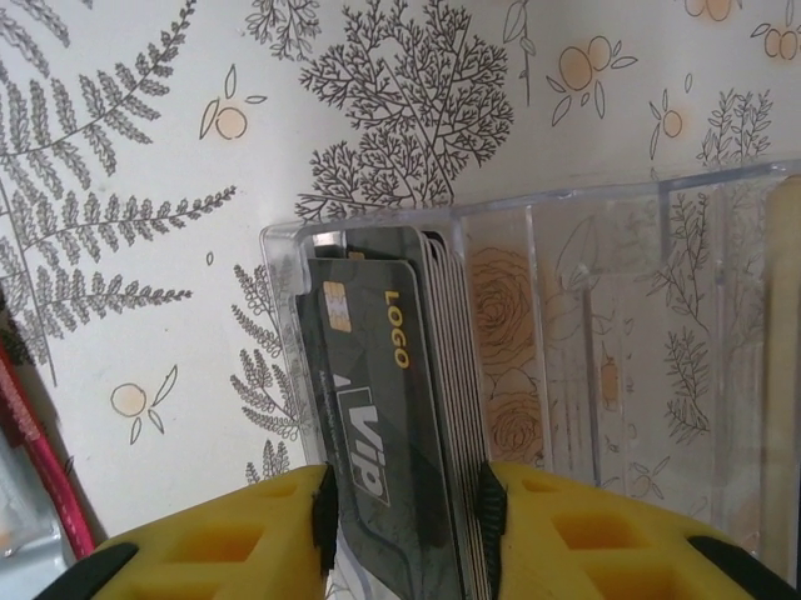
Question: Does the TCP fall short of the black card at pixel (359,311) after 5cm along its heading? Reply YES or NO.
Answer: NO

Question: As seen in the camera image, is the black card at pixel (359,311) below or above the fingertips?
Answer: above

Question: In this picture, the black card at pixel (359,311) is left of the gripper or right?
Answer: left

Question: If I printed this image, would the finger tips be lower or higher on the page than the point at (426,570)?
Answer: higher

